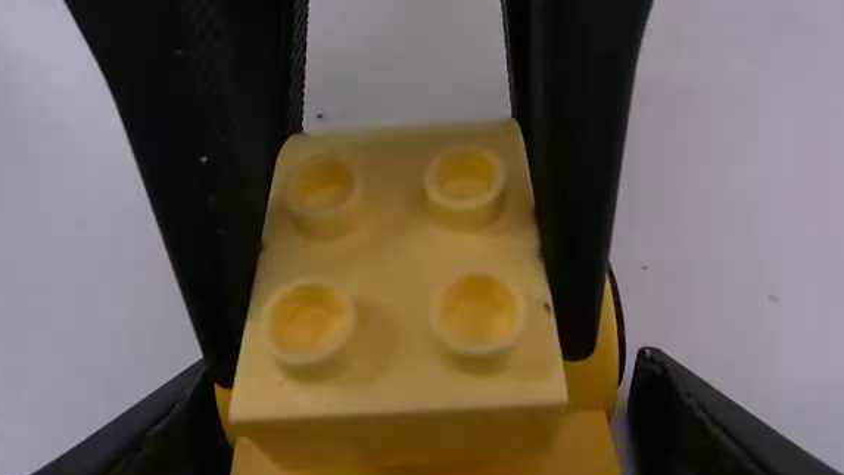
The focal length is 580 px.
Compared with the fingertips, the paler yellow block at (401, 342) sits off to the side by 0.004 m left.
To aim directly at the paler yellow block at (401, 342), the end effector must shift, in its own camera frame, up.
